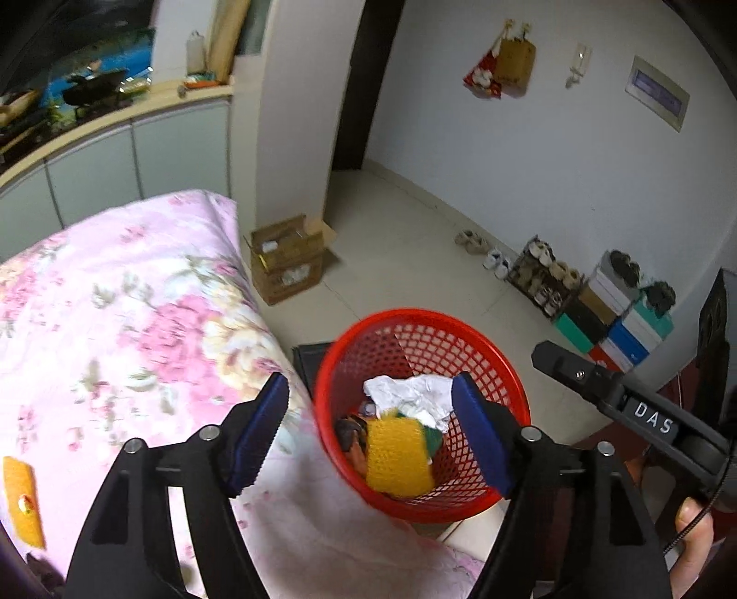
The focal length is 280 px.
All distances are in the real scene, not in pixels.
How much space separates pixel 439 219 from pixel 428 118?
0.758 meters

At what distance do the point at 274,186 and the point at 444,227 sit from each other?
4.118ft

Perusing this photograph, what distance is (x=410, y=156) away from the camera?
195.2cm

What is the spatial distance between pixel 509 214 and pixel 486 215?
170 mm

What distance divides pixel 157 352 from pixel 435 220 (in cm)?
191.8

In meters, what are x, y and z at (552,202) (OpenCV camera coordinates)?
(1.104, -0.618, 1.351)

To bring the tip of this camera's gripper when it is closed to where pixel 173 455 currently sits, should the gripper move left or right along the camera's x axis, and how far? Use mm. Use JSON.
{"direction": "left", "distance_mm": 59}

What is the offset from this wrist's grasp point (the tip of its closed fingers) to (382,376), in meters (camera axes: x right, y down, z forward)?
(0.017, 0.047, 0.196)

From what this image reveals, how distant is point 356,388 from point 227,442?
267 mm

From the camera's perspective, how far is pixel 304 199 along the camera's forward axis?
1.052 m

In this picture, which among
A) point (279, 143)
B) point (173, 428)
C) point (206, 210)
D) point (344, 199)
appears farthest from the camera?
point (344, 199)

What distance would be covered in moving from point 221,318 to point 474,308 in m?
1.303

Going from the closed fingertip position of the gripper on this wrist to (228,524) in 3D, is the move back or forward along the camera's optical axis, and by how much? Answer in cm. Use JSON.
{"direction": "back", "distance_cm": 8.9}

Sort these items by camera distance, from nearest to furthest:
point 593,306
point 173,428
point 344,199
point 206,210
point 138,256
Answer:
point 173,428 < point 138,256 < point 206,210 < point 593,306 < point 344,199

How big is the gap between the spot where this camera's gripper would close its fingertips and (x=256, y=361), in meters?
0.107

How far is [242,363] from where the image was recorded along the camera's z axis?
0.192 m

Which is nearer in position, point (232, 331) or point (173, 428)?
point (173, 428)

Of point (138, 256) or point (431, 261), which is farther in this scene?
point (431, 261)

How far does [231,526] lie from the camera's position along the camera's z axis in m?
0.042

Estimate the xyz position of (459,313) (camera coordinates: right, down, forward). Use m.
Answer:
(0.437, 0.035, 1.298)

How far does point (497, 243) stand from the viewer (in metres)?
1.743

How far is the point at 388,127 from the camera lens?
194.1cm

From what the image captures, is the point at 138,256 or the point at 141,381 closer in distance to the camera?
the point at 141,381

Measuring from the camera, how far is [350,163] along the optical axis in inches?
85.65

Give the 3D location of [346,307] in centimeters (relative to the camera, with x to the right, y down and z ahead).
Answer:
(-8.7, 0.6, 117.5)

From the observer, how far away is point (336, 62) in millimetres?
676

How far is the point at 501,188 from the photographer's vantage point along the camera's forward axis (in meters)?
1.562
